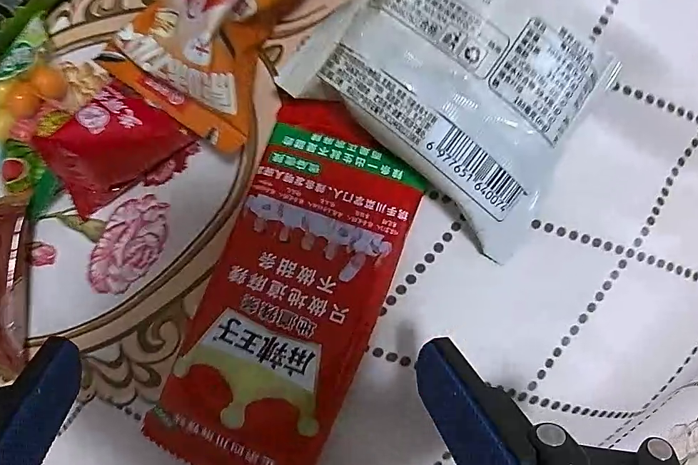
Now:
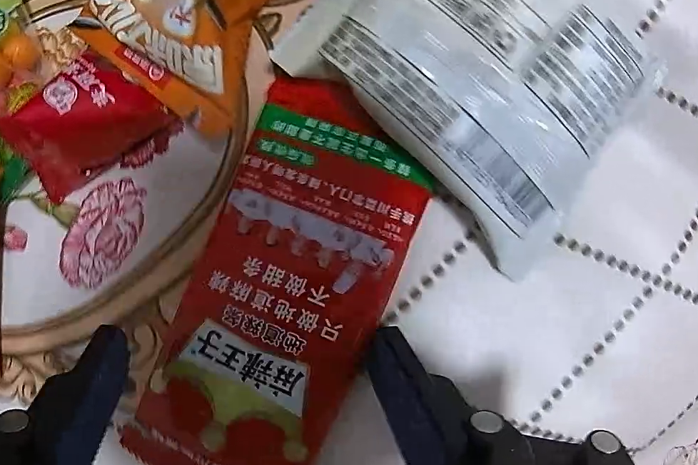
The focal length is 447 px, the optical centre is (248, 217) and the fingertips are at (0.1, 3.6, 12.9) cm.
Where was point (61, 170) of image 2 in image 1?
[91, 188]
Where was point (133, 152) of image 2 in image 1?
[155, 172]
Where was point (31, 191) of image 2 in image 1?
[59, 209]
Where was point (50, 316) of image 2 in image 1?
[78, 323]
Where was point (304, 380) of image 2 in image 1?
[316, 360]
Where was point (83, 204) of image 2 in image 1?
[109, 220]
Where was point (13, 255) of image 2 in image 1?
[41, 270]
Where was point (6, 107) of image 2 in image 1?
[38, 131]
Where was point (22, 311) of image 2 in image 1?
[50, 321]
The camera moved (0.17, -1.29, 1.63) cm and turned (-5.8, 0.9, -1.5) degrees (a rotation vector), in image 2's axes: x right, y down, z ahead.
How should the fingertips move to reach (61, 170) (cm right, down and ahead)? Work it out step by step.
In image 1: (91, 188)
Lens distortion: small
Corrected for the turn = (91, 188) rotated by (5.8, -0.9, 1.5) degrees = (82, 138)
Disparity in y = 138 - 170 = -32 px
Pixels from centre = 138 - 217 = -79 px
Depth = (focal length * move down - pixels from centre * move ahead) / disparity = (447 * (-1.29) - (-79) * 1.63) / (-32) = (-576.63 - (-128.77)) / (-32) = -447.86 / (-32) = 14.0 cm
Right of the camera ~ -6.3 cm
Down from the camera ~ -1.6 cm
From the fingertips = (right, down, depth) - fingertips = (-6.3, -1.6, 14.0) - (0.1, 3.6, 12.9) = (-6.4, -5.2, 1.1) cm
Between the fingers? no
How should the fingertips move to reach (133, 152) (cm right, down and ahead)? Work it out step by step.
In image 1: (155, 172)
Lens distortion: small
Corrected for the turn = (155, 172) rotated by (5.8, -0.9, 1.5) degrees = (148, 123)
Disparity in y = 123 - 152 = -29 px
Pixels from centre = 123 - 217 = -94 px
Depth = (focal length * move down - pixels from centre * move ahead) / disparity = (447 * (-1.29) - (-94) * 1.63) / (-29) = (-576.63 - (-153.22)) / (-29) = -423.41 / (-29) = 14.6 cm
Right of the camera ~ -3.9 cm
Down from the camera ~ -2.2 cm
From the fingertips = (right, down, depth) - fingertips = (-3.9, -2.2, 14.6) - (0.1, 3.6, 12.9) = (-4.0, -5.8, 1.7) cm
Between the fingers? no
